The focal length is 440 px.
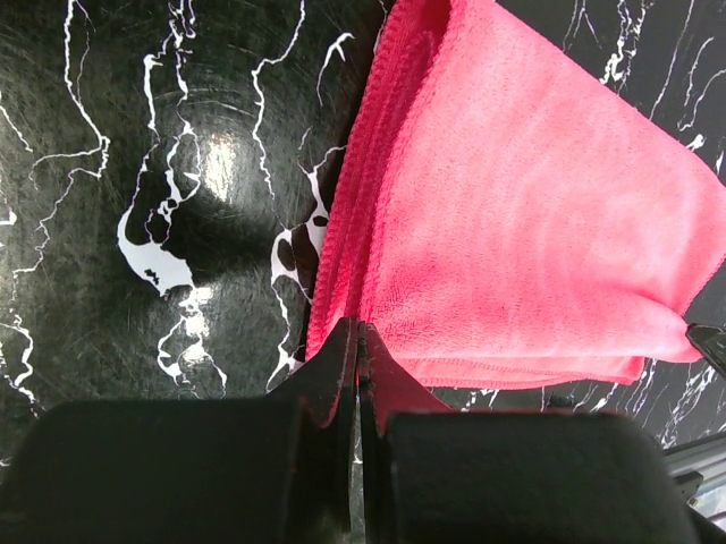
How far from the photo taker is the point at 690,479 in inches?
21.25

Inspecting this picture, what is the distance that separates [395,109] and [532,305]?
0.122m

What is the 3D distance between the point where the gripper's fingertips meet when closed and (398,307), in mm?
35

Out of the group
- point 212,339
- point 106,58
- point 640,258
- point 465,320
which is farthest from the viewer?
point 640,258

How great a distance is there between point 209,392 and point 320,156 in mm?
108

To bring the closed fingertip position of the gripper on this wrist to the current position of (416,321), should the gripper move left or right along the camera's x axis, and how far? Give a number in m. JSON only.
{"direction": "right", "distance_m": 0.024}

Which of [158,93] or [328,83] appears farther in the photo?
[328,83]

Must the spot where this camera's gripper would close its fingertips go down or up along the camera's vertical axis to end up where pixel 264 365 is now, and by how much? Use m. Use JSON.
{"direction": "down", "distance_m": 0.020}

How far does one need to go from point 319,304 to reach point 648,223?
0.220 metres

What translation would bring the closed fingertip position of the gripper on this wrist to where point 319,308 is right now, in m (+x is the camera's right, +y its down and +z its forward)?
(-0.017, -0.006, 0.036)

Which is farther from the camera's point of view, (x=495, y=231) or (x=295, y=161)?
(x=495, y=231)

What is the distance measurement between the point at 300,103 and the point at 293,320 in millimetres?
88

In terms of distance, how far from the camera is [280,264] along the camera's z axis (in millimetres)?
181

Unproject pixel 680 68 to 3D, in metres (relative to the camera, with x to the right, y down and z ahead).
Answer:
(0.189, -0.125, 0.262)

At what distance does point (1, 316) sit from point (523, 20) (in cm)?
23.3

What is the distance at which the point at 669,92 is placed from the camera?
265 mm

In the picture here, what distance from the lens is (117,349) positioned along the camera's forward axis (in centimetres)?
16.1

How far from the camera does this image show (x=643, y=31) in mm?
236

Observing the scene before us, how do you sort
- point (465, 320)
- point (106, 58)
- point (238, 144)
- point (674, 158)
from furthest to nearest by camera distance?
point (674, 158)
point (465, 320)
point (238, 144)
point (106, 58)

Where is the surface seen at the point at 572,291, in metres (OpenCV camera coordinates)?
(0.116, 0.009, 0.245)

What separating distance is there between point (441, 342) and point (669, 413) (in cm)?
39.3

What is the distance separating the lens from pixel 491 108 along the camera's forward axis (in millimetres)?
187

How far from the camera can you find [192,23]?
0.450 ft

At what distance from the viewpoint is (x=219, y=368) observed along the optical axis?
0.602 feet

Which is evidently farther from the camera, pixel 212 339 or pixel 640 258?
pixel 640 258

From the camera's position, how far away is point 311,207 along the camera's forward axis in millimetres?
179

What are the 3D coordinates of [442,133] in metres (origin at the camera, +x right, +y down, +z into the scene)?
(0.032, -0.058, 0.179)
